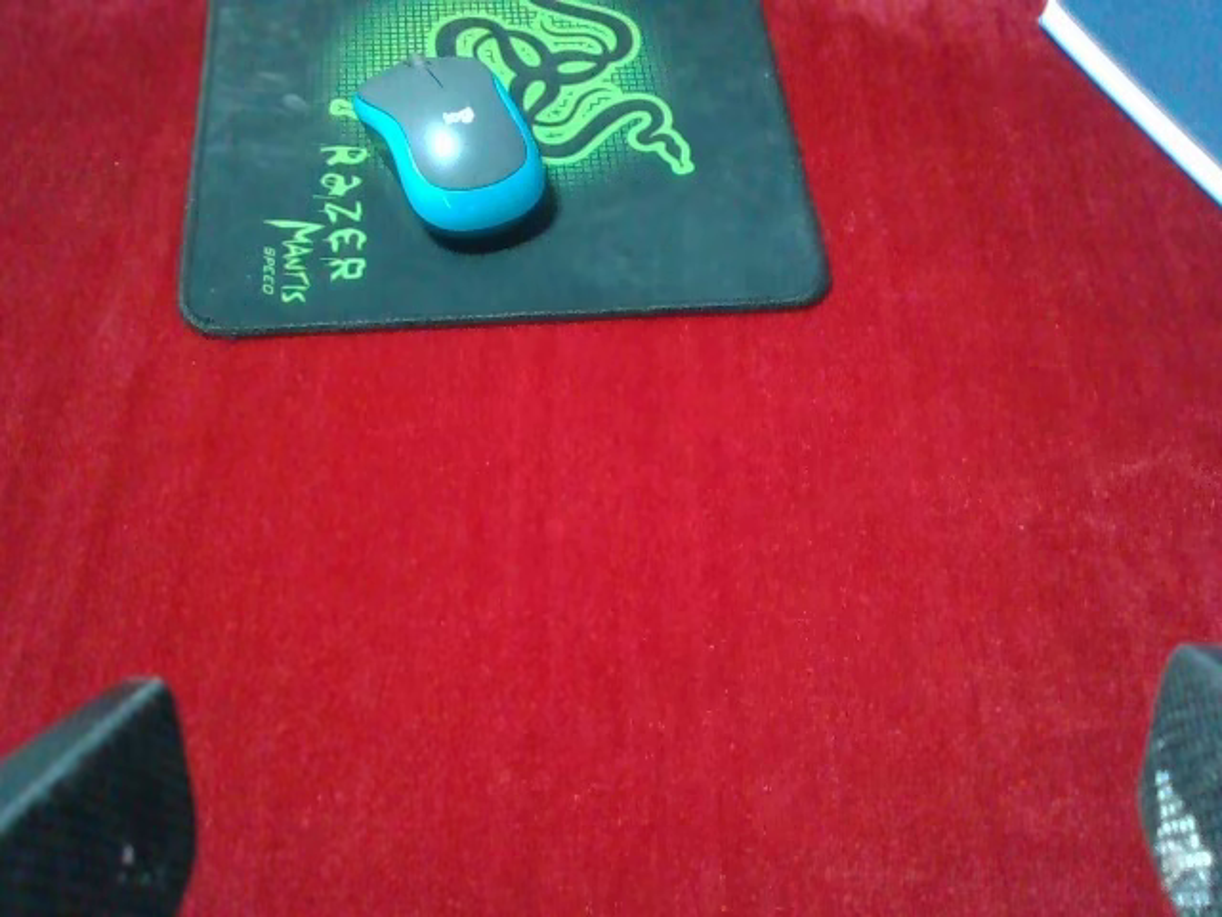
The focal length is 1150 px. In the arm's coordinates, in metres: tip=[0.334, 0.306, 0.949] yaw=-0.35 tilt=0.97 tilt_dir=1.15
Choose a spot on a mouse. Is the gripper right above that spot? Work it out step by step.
Mouse: at (464, 151)
Going straight down, the gripper lands: below the image
Gap right in the image ≈ -0.040 m
Gap up in the image ≈ 0.287 m
Image right, in the arm's axes = (cos(yaw), sin(yaw)) = (cos(-0.35), sin(-0.35)) = (0.939, -0.343)
Image up, in the arm's axes = (-sin(yaw), cos(yaw)) = (0.343, 0.939)
Move = gap right * image right + gap up * image up = -0.040 * (0.939, -0.343) + 0.287 * (0.343, 0.939) = (0.061, 0.283) m
New position = tip + move = (0.334, 0.306) + (0.061, 0.283) = (0.395, 0.589) m
Distance to move = sqrt(0.061^2 + 0.283^2) = 0.289 m
Lined up (within 0.02 m)? 0.289 >= 0.02, so no
